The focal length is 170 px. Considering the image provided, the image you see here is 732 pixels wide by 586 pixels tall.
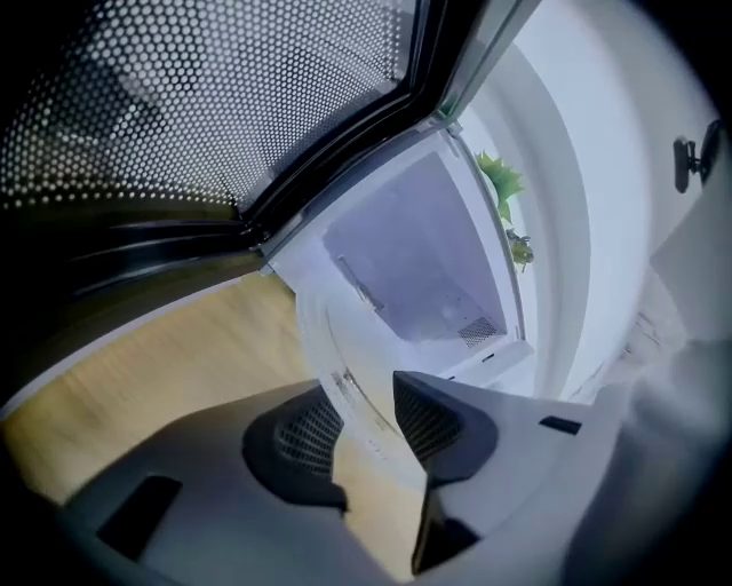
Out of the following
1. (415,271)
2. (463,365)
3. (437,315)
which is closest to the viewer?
(463,365)

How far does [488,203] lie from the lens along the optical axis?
0.484 feet

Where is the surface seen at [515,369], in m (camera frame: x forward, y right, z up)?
(0.230, 0.259, -0.132)

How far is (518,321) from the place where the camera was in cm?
22.0

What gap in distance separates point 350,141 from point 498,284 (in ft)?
0.74

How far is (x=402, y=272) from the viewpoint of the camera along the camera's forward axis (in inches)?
18.08

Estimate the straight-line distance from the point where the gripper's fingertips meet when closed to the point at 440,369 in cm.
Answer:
21.7

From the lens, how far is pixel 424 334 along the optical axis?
0.36m

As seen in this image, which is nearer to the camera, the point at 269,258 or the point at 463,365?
the point at 269,258

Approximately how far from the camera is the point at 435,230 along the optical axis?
0.38 metres

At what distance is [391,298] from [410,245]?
0.15 metres

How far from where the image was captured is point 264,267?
166mm

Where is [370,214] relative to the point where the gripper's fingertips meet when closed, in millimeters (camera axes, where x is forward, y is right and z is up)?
(293, 2, 247)

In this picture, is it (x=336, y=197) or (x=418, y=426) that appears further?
(x=336, y=197)

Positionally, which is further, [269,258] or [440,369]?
[440,369]

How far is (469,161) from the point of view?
0.13 meters

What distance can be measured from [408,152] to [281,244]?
14.6 cm

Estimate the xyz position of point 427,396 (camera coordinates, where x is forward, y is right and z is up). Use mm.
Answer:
(68, 27, -46)

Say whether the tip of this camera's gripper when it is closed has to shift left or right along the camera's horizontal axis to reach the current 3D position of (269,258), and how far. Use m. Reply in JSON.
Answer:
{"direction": "left", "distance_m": 0.107}

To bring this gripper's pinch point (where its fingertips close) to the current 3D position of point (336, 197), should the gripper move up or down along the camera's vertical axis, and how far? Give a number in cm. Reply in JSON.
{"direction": "up", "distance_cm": 13.8}

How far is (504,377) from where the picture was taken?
0.766ft

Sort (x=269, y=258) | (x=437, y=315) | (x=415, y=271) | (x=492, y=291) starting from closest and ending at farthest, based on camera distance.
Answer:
1. (x=269, y=258)
2. (x=492, y=291)
3. (x=437, y=315)
4. (x=415, y=271)

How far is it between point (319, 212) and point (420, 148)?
110 mm

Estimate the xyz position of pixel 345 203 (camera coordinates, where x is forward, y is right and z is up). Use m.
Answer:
(0.148, -0.019, 0.083)

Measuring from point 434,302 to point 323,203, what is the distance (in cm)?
34.9

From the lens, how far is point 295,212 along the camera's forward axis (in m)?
0.13

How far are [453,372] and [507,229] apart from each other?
318 millimetres
